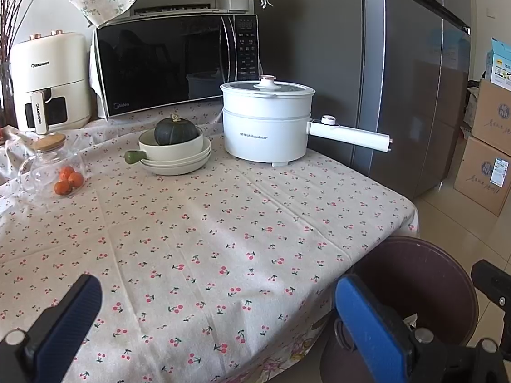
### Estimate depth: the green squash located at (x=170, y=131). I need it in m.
0.604 meters.

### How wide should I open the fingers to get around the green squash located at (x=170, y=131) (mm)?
92 millimeters.

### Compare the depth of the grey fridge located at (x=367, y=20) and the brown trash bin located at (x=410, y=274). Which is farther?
The grey fridge.

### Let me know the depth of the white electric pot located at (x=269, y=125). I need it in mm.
596 millimeters.

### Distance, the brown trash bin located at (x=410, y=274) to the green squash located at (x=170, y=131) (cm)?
59.6 centimeters.

